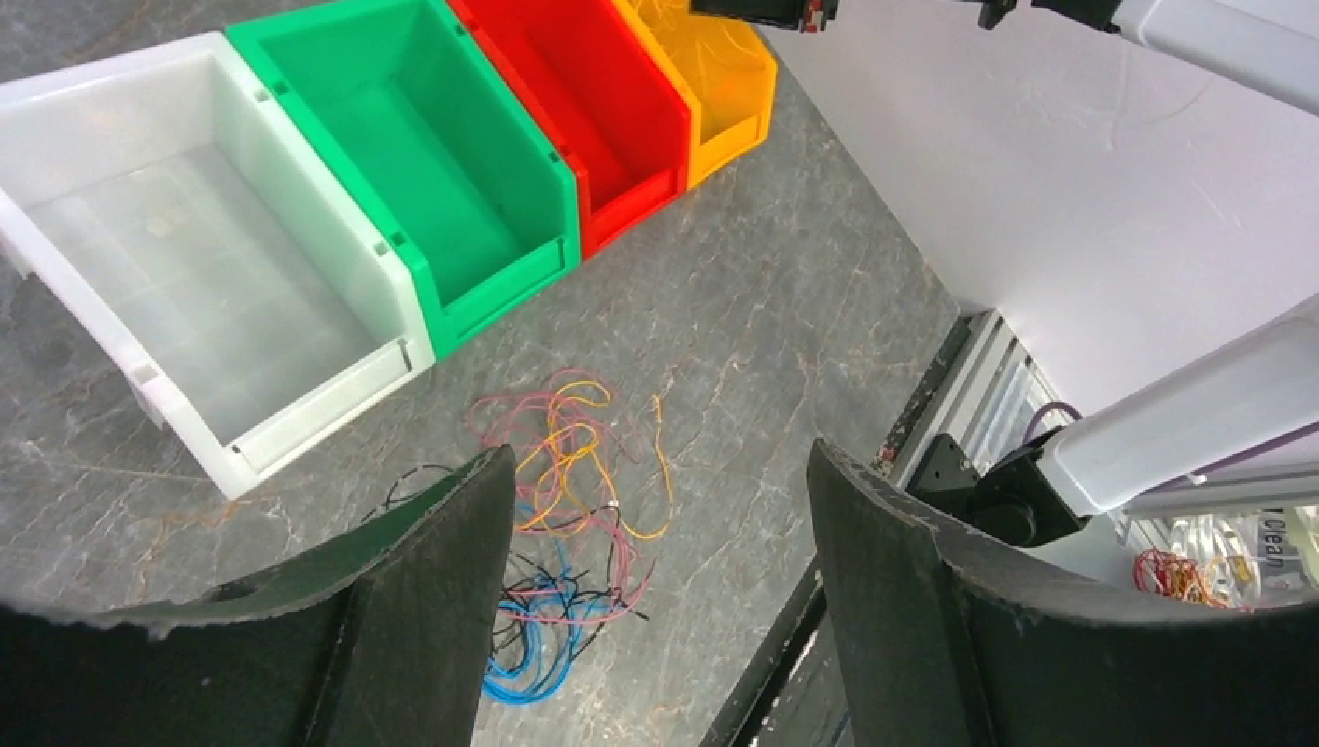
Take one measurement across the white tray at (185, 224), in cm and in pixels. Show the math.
Real size ≈ 12.1 cm
Edge pixels: (86, 327), (311, 150)
Apparent size = √((311 - 86)² + (327 - 150)²) = 286 px
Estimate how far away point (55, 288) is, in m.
0.255
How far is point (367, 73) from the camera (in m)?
0.406
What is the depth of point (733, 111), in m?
0.578
